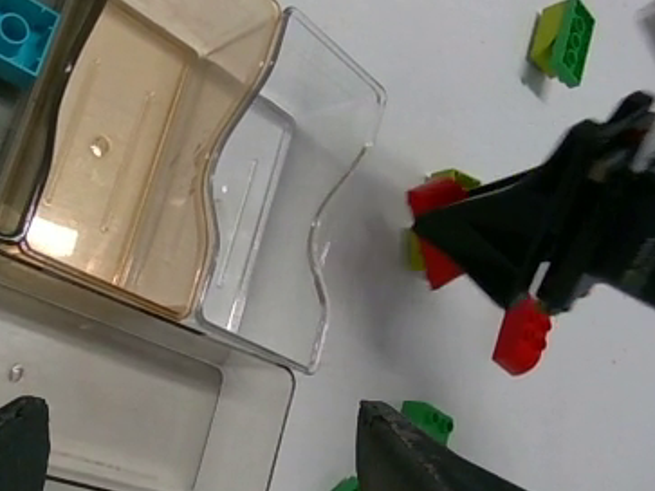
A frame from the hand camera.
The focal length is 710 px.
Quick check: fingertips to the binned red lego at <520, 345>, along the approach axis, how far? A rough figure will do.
10 inches in the pointing direction.
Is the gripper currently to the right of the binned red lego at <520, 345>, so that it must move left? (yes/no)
no
